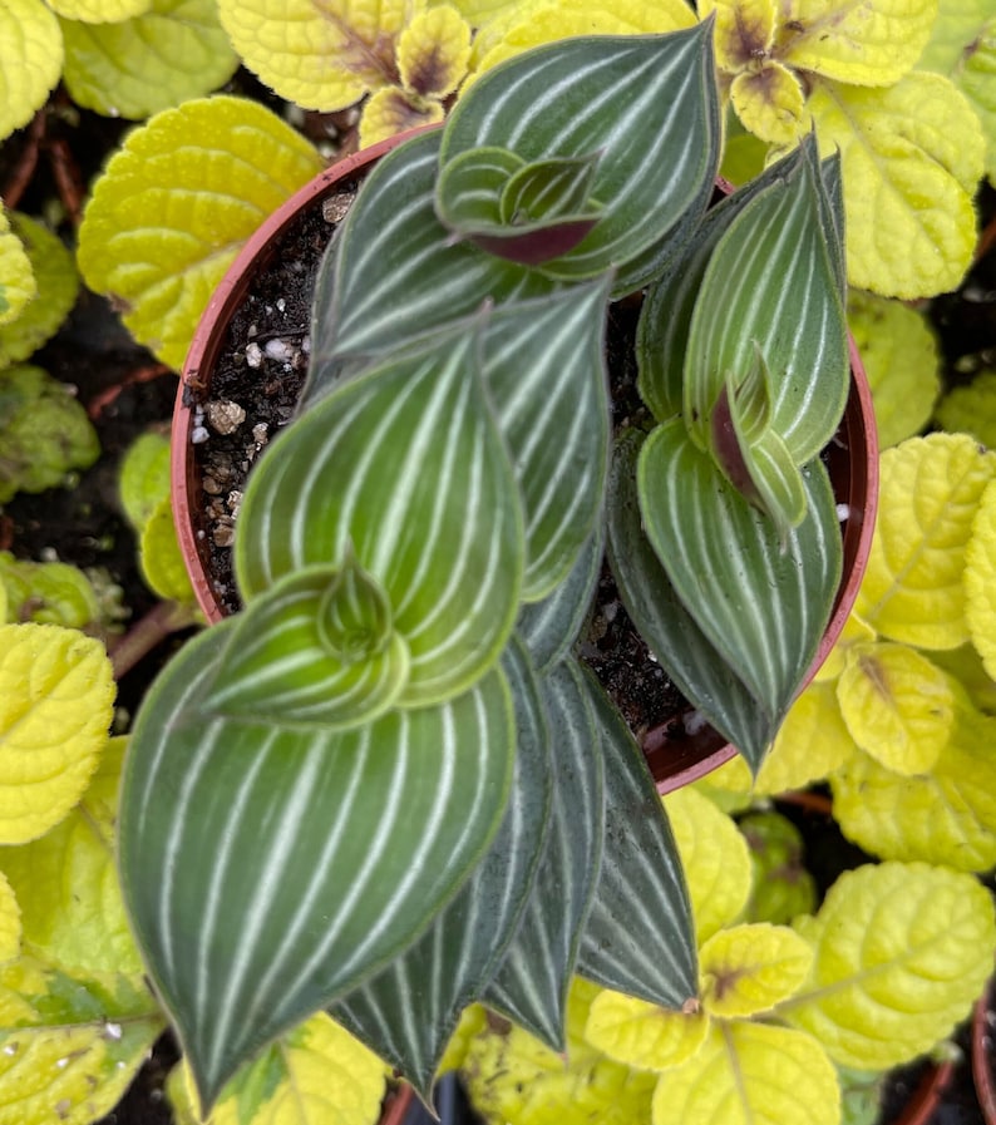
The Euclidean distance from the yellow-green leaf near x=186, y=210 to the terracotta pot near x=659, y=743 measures 11.7 centimetres.
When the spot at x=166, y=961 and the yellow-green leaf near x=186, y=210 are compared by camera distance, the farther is the yellow-green leaf near x=186, y=210.
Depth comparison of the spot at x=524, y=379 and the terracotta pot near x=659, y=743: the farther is the terracotta pot near x=659, y=743.
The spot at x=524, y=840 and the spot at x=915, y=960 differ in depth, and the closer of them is the spot at x=524, y=840.
